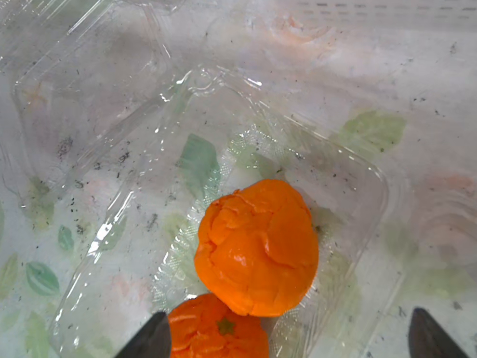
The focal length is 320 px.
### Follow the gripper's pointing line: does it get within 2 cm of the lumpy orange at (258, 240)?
No

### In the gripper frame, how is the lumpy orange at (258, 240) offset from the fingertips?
1.5 cm to the left, 2.6 cm down, 6.1 cm forward

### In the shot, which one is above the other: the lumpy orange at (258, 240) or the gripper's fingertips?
The lumpy orange at (258, 240)

